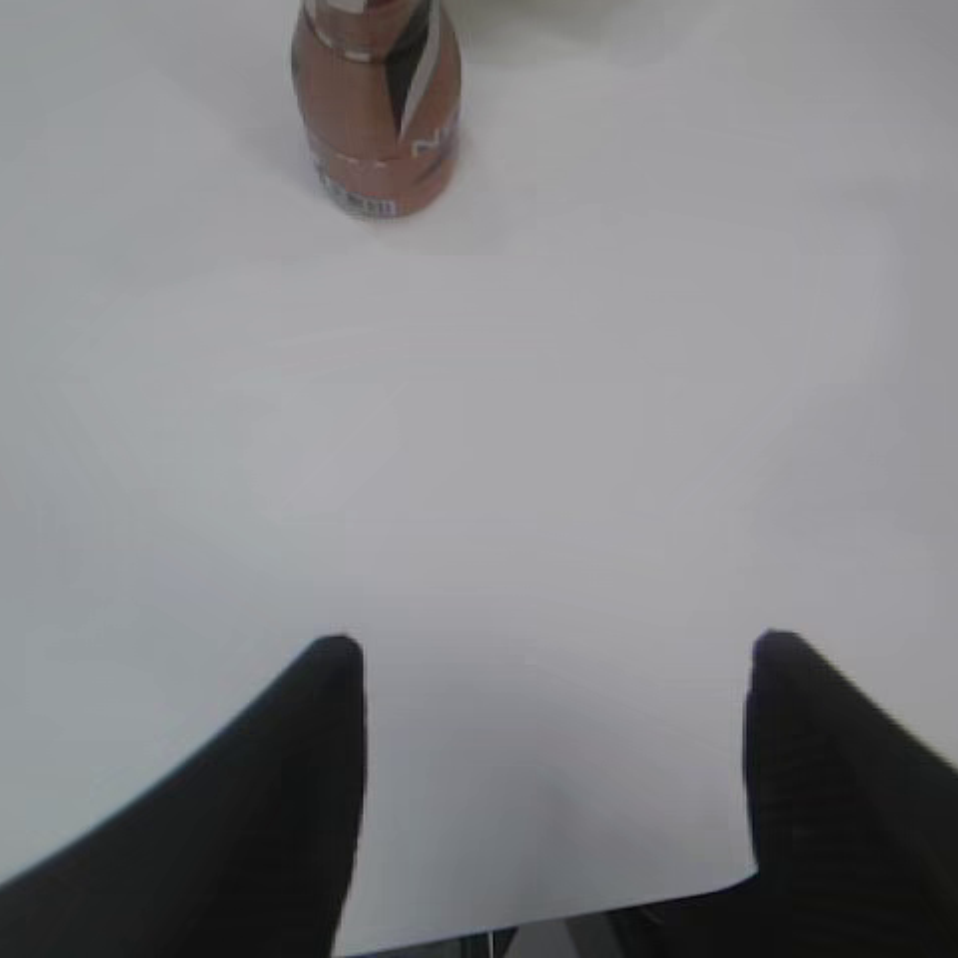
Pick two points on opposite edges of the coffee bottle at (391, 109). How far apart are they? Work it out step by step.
Actual size: about 5.2 cm
Edges: (300, 109), (458, 109)
Size in the image = 458 - 300 = 158 px
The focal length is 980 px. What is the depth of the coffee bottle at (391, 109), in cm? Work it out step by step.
Depth = focal length * actual size / size in the image = 980 * 5.2 / 158 = 32.3 cm
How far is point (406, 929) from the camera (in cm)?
35.0
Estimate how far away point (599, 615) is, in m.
0.378
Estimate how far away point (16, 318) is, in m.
0.373
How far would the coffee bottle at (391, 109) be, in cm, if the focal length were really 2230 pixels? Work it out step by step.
Depth = focal length * actual size / size in the image = 2230 * 5.2 / 158 = 73.4 cm
